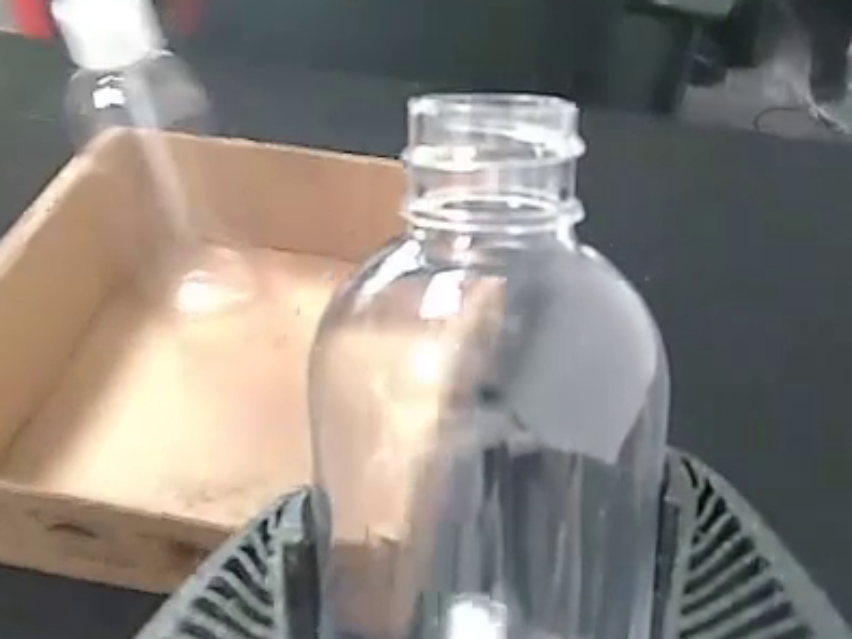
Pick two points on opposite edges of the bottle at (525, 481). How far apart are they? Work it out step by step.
True span: about 4.0 cm
Edge pixels: (313, 481), (661, 481)
Span in pixels = 661 - 313 = 348 px
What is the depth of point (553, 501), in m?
0.106
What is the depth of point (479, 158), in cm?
10.2
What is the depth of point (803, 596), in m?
0.097
